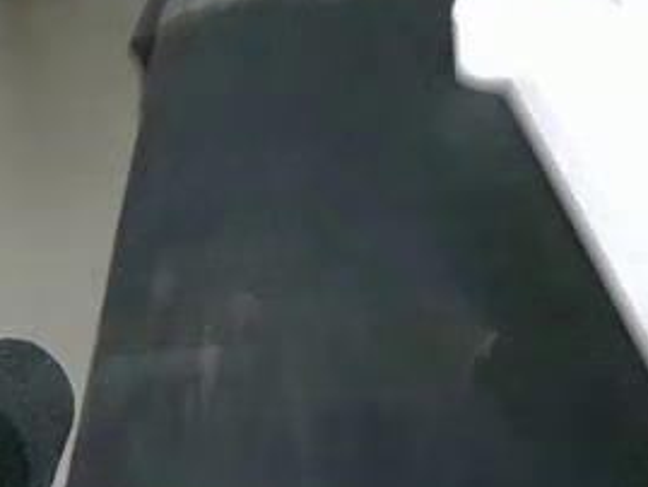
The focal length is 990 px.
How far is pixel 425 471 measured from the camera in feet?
0.92

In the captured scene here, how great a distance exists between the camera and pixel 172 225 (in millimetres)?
413

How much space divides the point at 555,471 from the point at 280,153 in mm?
231

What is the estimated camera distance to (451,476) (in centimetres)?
27.8

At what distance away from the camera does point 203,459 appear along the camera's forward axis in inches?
11.51

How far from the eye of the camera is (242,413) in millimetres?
309

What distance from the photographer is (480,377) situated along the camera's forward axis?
31.4cm

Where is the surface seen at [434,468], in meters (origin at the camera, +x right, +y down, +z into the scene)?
(0.031, 0.065, 0.282)

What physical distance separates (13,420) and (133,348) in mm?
259

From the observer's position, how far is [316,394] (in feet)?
1.03

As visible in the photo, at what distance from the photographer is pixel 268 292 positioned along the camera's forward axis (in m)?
0.36

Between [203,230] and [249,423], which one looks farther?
[203,230]

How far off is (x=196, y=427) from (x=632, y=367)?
138 millimetres

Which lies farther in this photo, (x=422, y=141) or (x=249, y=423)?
(x=422, y=141)

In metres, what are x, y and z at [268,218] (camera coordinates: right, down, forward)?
(-0.024, -0.010, 0.412)

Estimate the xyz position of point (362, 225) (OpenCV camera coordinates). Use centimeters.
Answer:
(1.5, -0.7, 39.9)

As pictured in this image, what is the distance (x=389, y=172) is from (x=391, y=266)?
78mm

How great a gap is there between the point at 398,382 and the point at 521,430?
0.142 feet

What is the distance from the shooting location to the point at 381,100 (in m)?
0.51

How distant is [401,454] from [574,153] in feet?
0.57
